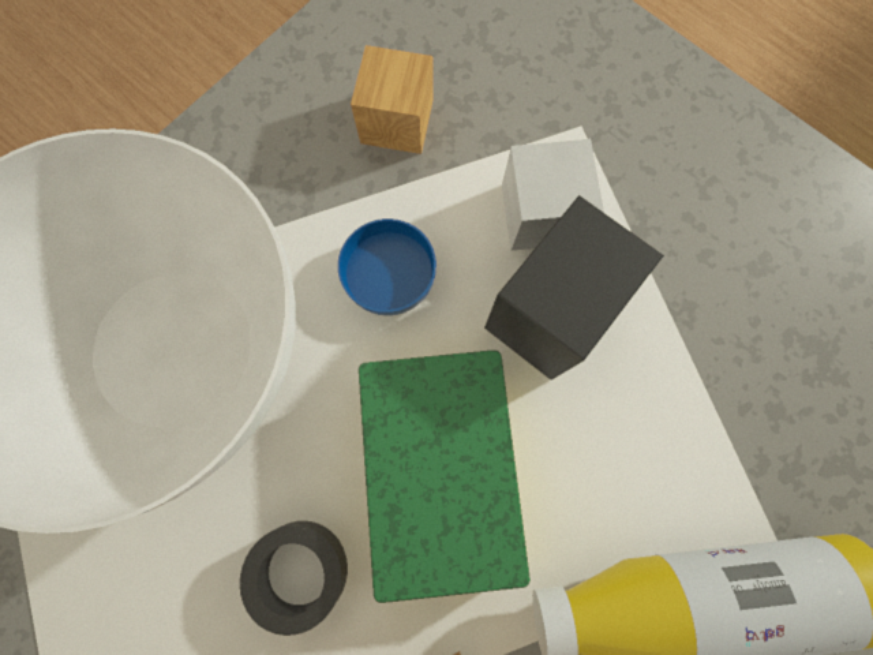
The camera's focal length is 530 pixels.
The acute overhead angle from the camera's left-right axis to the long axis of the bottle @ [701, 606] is 6°.
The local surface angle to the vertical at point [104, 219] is 34°.
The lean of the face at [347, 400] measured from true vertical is 90°.
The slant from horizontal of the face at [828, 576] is 31°.
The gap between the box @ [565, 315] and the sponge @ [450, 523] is 1.2 cm.
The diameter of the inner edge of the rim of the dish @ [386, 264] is 5.1 cm.
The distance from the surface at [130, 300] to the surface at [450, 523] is 21.5 cm.
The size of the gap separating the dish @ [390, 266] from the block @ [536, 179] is 4.5 cm.
